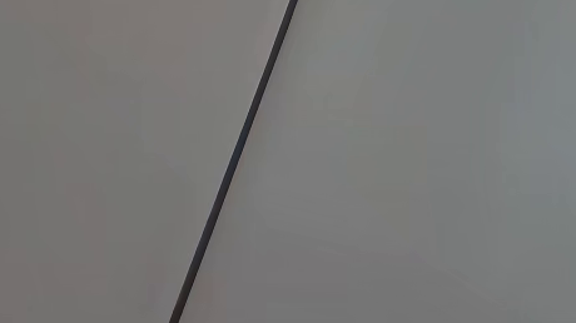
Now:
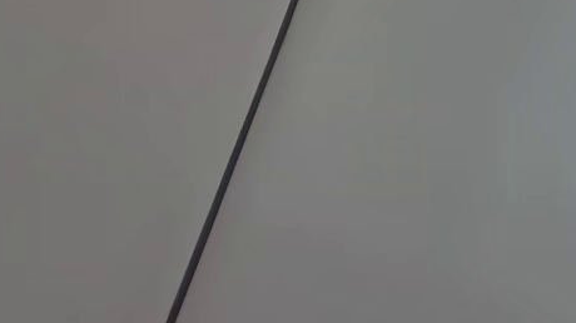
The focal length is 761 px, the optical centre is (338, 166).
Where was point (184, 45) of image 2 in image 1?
[185, 43]
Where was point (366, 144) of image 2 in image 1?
[367, 141]
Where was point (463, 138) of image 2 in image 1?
[465, 134]
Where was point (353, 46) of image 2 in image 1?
[354, 43]
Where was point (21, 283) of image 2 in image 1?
[25, 283]
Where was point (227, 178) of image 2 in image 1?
[229, 176]
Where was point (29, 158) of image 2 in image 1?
[31, 158]
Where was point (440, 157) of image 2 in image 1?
[441, 153]
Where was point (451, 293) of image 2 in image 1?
[454, 289]
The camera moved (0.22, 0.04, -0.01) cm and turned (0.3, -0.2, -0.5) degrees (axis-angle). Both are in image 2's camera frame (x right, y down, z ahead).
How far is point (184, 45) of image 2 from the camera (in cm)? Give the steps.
Match in image 1: (185, 43)
Lens distortion: small
Corrected for the turn = (185, 43) rotated by (-0.3, 0.2, 0.5) degrees = (189, 46)
Disparity in x = 189 − 184 = 5 px, too small to triangulate
Depth by eye ≈ 38.2 cm
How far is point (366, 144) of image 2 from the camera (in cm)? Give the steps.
Match in image 1: (367, 141)
Lens distortion: small
Corrected for the turn = (367, 141) rotated by (-0.3, 0.2, 0.5) degrees = (370, 145)
Disparity in x = 370 − 366 = 4 px, too small to triangulate
Depth by eye ≈ 39.7 cm
